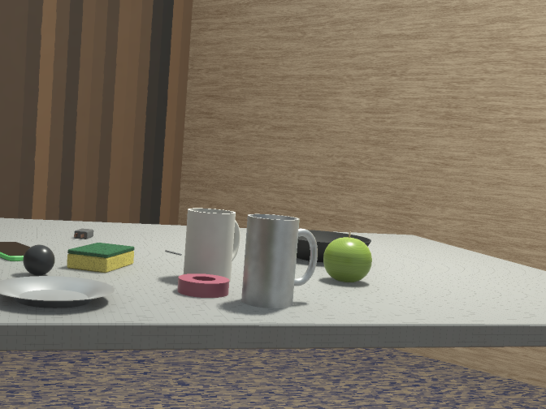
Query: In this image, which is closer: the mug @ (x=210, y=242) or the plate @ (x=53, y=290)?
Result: the plate
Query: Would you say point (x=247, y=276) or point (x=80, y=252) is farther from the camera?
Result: point (x=80, y=252)
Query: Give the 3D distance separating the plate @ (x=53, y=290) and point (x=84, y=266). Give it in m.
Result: 0.171 meters
